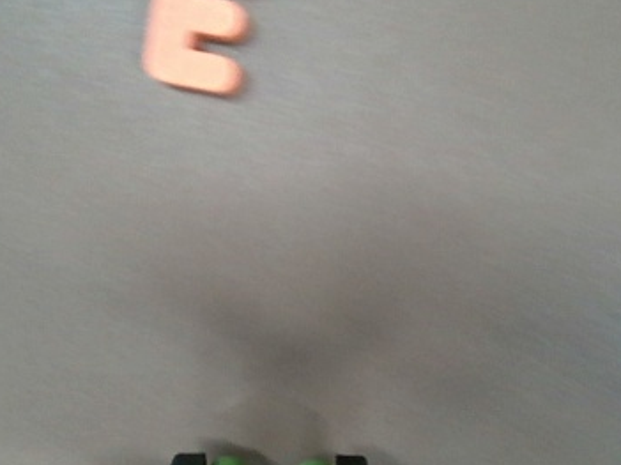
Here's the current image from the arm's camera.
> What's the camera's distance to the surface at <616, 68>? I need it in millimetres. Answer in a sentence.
That's 154 mm.
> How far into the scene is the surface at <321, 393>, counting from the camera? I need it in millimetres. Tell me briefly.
About 166 mm.
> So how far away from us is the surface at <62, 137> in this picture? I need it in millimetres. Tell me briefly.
163 mm or so.
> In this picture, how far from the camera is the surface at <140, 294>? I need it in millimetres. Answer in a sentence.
I'd say 166 mm.
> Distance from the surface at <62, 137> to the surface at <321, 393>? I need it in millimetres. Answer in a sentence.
It comes to 87 mm.
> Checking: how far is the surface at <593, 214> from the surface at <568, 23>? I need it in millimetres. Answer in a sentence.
They're about 43 mm apart.
